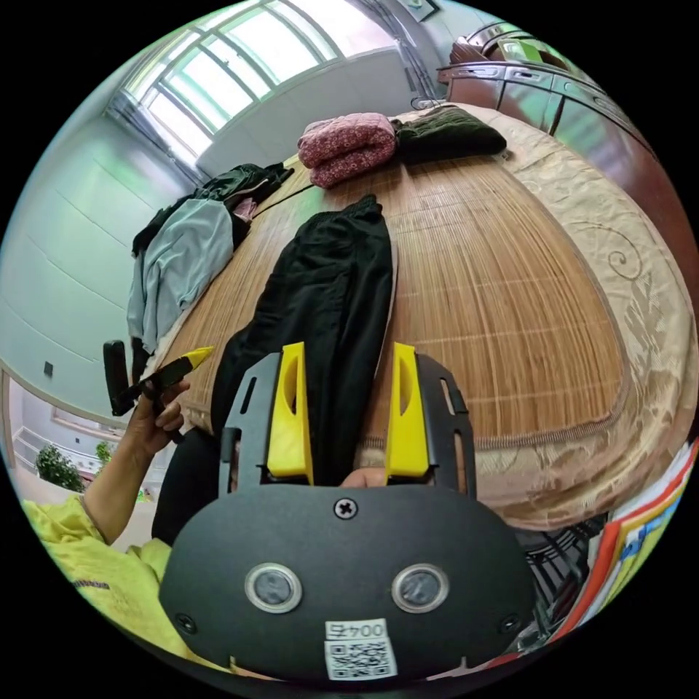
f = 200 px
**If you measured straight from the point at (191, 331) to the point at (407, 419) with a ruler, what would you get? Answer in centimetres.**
72.9 cm

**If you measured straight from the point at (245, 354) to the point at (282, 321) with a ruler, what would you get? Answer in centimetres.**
8.7 cm

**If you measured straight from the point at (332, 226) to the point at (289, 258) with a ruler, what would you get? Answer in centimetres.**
10.6 cm

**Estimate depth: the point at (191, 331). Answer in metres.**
The depth is 0.555 m.

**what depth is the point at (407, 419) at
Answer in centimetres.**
Close to 7.5 cm.

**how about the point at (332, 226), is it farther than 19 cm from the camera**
yes

